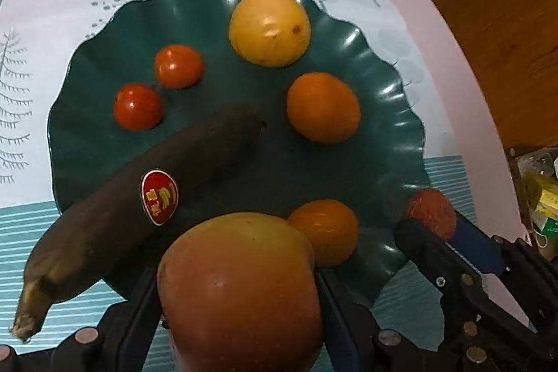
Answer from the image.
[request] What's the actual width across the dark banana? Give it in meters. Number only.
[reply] 0.032
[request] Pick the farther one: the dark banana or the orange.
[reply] orange
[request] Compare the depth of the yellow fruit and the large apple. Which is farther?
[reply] yellow fruit
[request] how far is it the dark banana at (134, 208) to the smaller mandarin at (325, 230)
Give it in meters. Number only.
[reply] 0.091
